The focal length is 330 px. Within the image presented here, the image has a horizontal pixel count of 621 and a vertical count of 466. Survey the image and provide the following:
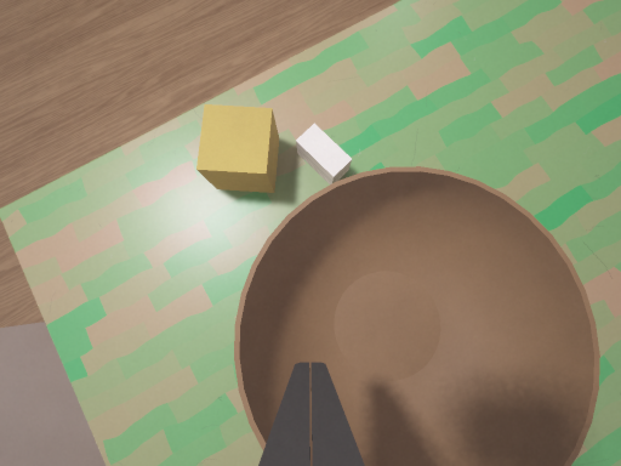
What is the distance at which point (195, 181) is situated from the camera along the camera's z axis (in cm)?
27.0

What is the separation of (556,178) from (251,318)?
262 millimetres

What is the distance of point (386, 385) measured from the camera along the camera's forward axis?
24.0 centimetres

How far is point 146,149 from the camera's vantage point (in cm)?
27.5

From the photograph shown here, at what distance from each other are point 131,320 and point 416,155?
26.1 centimetres

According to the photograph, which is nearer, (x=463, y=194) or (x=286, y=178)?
(x=463, y=194)

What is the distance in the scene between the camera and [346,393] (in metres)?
0.235

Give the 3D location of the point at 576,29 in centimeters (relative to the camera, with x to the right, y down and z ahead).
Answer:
(23.2, -17.7, 28.7)

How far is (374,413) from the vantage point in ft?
0.757

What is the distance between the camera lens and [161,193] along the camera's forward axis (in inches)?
10.59

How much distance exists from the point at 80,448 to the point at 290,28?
1383 millimetres

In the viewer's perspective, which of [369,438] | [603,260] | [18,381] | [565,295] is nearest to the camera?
[565,295]

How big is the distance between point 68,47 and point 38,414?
1337mm

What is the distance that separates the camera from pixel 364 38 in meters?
0.288

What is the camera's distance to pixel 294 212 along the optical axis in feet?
0.625

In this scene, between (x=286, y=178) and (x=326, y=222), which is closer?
(x=326, y=222)

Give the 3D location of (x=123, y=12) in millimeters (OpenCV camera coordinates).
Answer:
(-729, -856, 1284)
